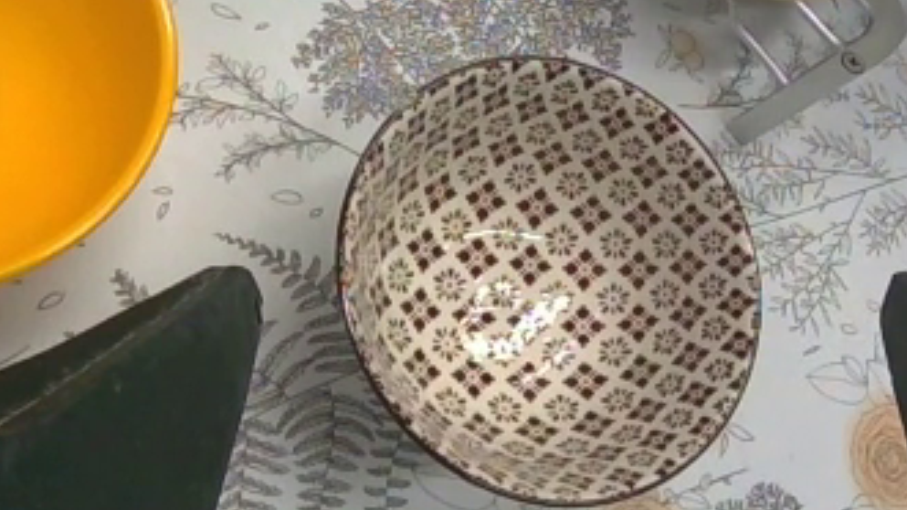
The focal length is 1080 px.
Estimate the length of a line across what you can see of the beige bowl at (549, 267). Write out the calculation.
Real size: about 11.4 cm
Opposite edges: (548, 61), (548, 503)
Apparent size = 503 - 61 = 442 px
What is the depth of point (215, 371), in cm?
13.4
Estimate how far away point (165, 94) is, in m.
0.245
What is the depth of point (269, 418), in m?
0.289
